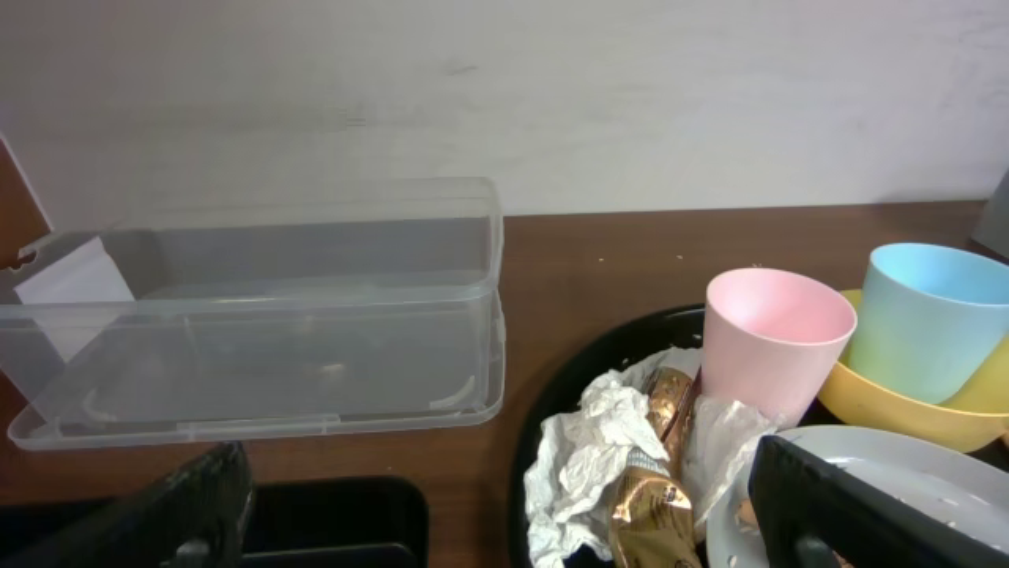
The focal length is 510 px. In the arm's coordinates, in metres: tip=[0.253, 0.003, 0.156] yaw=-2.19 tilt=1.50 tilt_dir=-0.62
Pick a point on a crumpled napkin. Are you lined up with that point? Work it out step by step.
Crumpled napkin: at (591, 459)
Where the gripper would land, going straight down: below the picture
Offset right in the picture ≈ 0.042 m
Offset up in the picture ≈ 0.121 m
Picture right, in the arm's axes = (cos(yaw), sin(yaw)) = (cos(-2.19), sin(-2.19)) = (-0.580, -0.814)
Picture up, in the arm's axes = (-sin(yaw), cos(yaw)) = (0.814, -0.580)
Move = offset right * picture right + offset up * picture up = 0.042 * (-0.580, -0.814) + 0.121 * (0.814, -0.580) = (0.074, -0.104) m
Target = tip + move = (0.253, 0.003) + (0.074, -0.104) = (0.327, -0.101) m
Distance to move = sqrt(0.074^2 + (-0.104)^2) = 0.128 m
Lined up (within 0.02 m)? 0.128 >= 0.02, so no
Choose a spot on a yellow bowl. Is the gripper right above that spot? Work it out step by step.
Yellow bowl: at (915, 417)
Where the gripper would land, going straight down: below the picture
Offset right in the picture ≈ 0.226 m
Offset up in the picture ≈ 0.144 m
Picture right, in the arm's axes = (cos(yaw), sin(yaw)) = (cos(-2.19), sin(-2.19)) = (-0.580, -0.814)
Picture up, in the arm's axes = (-sin(yaw), cos(yaw)) = (0.814, -0.580)
Move = offset right * picture right + offset up * picture up = 0.226 * (-0.580, -0.814) + 0.144 * (0.814, -0.580) = (-0.014, -0.267) m
Target = tip + move = (0.253, 0.003) + (-0.014, -0.267) = (0.239, -0.264) m
Distance to move = sqrt((-0.014)^2 + (-0.267)^2) = 0.267 m
Lined up (within 0.02 m)? 0.267 >= 0.02, so no
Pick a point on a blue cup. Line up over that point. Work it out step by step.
Blue cup: at (938, 317)
Where the gripper would land, going straight down: below the picture
Offset right in the picture ≈ 0.244 m
Offset up in the picture ≈ 0.175 m
Picture right, in the arm's axes = (cos(yaw), sin(yaw)) = (cos(-2.19), sin(-2.19)) = (-0.580, -0.814)
Picture up, in the arm's axes = (-sin(yaw), cos(yaw)) = (0.814, -0.580)
Move = offset right * picture right + offset up * picture up = 0.244 * (-0.580, -0.814) + 0.175 * (0.814, -0.580) = (0.001, -0.300) m
Target = tip + move = (0.253, 0.003) + (0.001, -0.300) = (0.254, -0.297) m
Distance to move = sqrt(0.001^2 + (-0.300)^2) = 0.300 m
Lined up to begin with (within 0.02 m)? 0.300 >= 0.02, so no
